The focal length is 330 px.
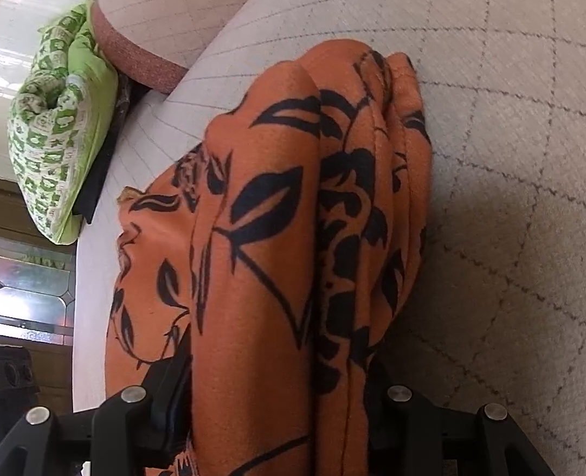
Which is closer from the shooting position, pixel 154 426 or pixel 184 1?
pixel 154 426

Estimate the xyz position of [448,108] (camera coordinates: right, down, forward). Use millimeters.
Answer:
(67, -54, 123)

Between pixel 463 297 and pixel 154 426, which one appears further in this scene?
pixel 463 297

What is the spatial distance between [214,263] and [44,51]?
688mm

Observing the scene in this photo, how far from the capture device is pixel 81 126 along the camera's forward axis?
1.409ft

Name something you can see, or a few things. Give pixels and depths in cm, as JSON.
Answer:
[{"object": "green patterned cushion", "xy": [55, 142], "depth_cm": 41.7}, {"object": "garment", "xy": [272, 212], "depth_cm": 6.8}]

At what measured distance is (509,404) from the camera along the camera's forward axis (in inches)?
3.21

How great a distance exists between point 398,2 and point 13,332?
1285 mm

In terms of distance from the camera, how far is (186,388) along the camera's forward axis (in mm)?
77

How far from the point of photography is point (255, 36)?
27.1 cm

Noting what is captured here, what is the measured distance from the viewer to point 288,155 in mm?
71

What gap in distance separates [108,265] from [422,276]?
493 millimetres

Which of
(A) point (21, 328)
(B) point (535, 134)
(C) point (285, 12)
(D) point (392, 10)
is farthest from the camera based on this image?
(A) point (21, 328)

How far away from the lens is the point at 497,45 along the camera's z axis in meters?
0.106

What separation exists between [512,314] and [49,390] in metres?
1.260

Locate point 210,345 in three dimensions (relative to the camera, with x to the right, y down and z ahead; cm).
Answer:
(-1.7, 2.2, 6.5)

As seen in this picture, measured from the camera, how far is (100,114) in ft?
1.516

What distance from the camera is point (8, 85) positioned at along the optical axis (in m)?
0.657
